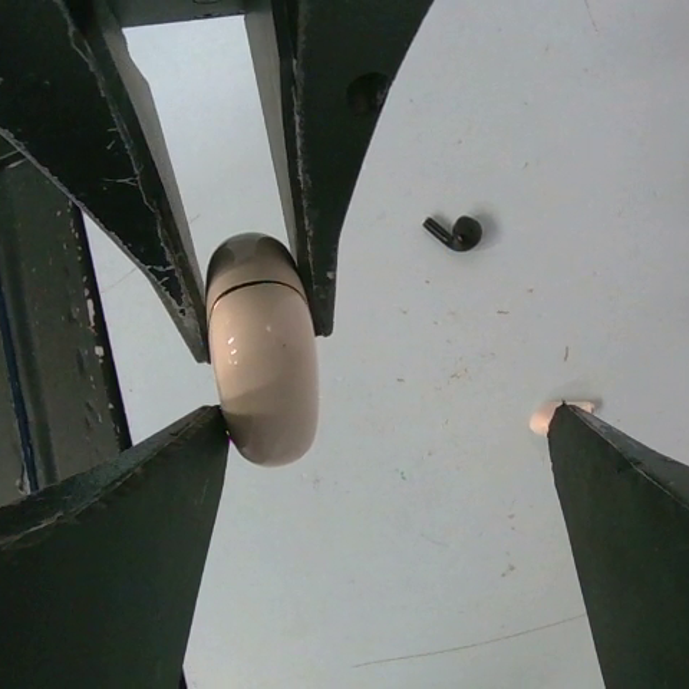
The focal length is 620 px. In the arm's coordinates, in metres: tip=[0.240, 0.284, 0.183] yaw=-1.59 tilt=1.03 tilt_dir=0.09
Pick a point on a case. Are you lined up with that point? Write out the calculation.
Case: at (266, 359)
Spot straight below the gripper: (450, 426)
Offset right in the picture ≈ -0.021 m
Offset up in the picture ≈ 0.012 m
Picture right, in the arm's axes = (cos(yaw), sin(yaw)) = (cos(-1.59), sin(-1.59)) = (-0.019, -1.000)
Picture up, in the arm's axes = (-sin(yaw), cos(yaw)) = (1.000, -0.019)
Move = offset right × picture right + offset up × picture up = -0.021 × (-0.019, -1.000) + 0.012 × (1.000, -0.019) = (0.012, 0.021) m
New position = tip + move = (0.240, 0.284) + (0.012, 0.021) = (0.252, 0.305) m
Distance to move = √(0.012² + 0.021²) = 0.024 m
Lined up (within 0.02 m)? 0.024 ≥ 0.02, so no
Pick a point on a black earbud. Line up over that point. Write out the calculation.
Black earbud: at (455, 231)
Spot straight below the gripper: (450, 426)
Offset right in the picture ≈ 0.004 m
Offset up in the picture ≈ 0.097 m
Picture right, in the arm's axes = (cos(yaw), sin(yaw)) = (cos(-1.59), sin(-1.59)) = (-0.019, -1.000)
Picture up, in the arm's axes = (-sin(yaw), cos(yaw)) = (1.000, -0.019)
Move = offset right × picture right + offset up × picture up = 0.004 × (-0.019, -1.000) + 0.097 × (1.000, -0.019) = (0.097, -0.006) m
New position = tip + move = (0.240, 0.284) + (0.097, -0.006) = (0.337, 0.278) m
Distance to move = √(0.097² + (-0.006)²) = 0.097 m
Lined up to begin with (within 0.02 m)? 0.097 ≥ 0.02, so no
